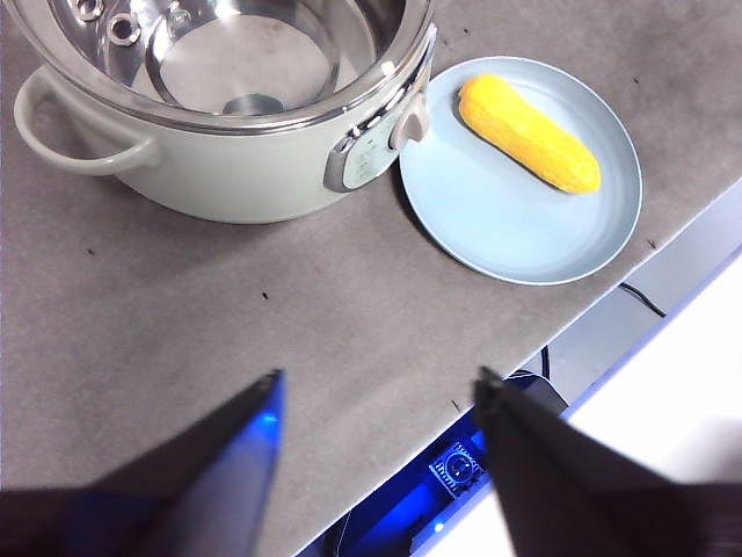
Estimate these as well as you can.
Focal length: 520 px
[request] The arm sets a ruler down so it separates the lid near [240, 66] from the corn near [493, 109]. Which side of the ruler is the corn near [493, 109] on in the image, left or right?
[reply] right
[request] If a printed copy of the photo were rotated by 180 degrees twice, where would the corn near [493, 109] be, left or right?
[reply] right
